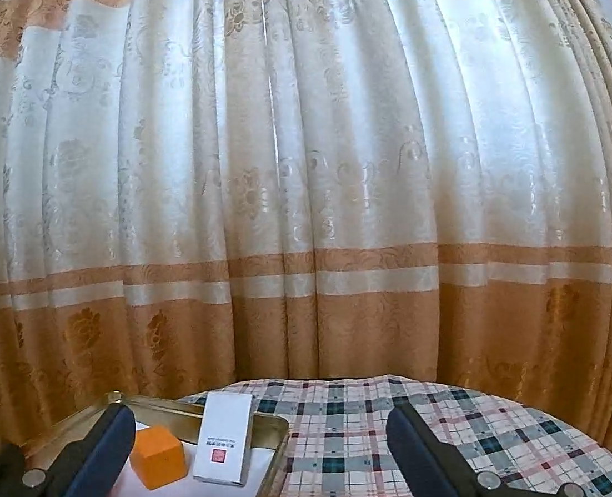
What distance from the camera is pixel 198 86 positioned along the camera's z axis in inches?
19.75

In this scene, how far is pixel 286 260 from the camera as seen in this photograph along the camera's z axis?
51.2 centimetres

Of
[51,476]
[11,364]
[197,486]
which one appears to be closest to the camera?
[51,476]

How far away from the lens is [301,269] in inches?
19.84

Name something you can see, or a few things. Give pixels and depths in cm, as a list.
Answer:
- white box (225, 446): 22.8 cm
- plaid tablecloth (498, 437): 27.2 cm
- orange cube (159, 457): 21.0 cm

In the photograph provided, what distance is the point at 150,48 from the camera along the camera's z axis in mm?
528

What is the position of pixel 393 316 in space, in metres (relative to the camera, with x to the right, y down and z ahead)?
(0.130, 0.096, 0.486)

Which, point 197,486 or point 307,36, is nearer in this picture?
point 197,486

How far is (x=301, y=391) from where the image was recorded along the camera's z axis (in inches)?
16.21

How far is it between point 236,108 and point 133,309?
0.371 m

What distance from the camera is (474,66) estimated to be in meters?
0.546

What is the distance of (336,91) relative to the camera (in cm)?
49.7

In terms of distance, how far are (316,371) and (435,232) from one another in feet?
0.904

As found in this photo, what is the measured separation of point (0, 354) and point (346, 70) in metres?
0.983

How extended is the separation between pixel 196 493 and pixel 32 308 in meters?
0.601

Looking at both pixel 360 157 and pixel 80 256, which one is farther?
pixel 80 256

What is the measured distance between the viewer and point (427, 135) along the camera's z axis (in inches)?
21.06

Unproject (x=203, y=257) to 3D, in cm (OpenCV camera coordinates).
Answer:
(-15.9, 1.3, 51.9)
